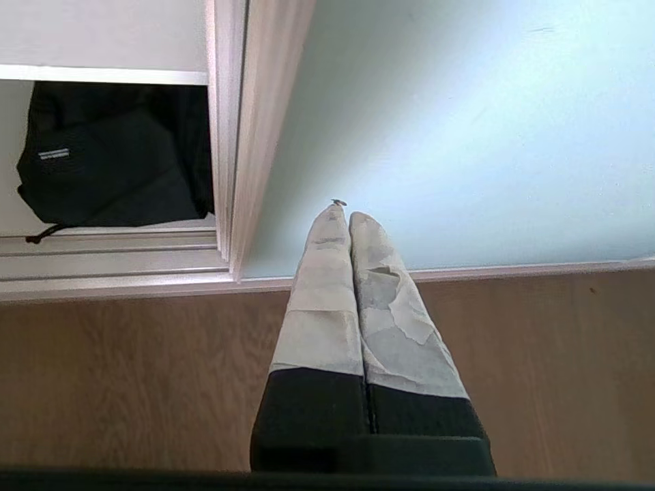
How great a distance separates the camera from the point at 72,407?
2.399 feet

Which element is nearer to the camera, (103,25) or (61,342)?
(103,25)

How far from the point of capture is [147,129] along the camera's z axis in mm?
642

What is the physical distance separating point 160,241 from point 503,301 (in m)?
0.71

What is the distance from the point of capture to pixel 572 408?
0.94 meters

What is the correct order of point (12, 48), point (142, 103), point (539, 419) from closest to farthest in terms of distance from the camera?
point (12, 48) < point (142, 103) < point (539, 419)

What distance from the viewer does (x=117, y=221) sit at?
0.72m

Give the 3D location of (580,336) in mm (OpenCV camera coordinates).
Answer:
(548, 198, 980)

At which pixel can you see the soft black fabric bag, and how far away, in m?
[112,164], 0.683 m

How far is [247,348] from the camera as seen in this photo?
2.708 feet

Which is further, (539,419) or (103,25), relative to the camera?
(539,419)

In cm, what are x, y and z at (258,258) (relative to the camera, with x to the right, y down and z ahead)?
(-10.0, 1.9, 63.8)

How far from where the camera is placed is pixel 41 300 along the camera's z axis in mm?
749

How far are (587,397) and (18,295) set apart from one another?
111.7cm

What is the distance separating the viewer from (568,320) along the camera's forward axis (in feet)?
3.22

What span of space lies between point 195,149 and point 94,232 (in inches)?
9.69

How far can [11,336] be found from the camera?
733mm

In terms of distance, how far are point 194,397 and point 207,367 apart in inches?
2.16

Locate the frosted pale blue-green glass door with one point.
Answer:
(479, 123)
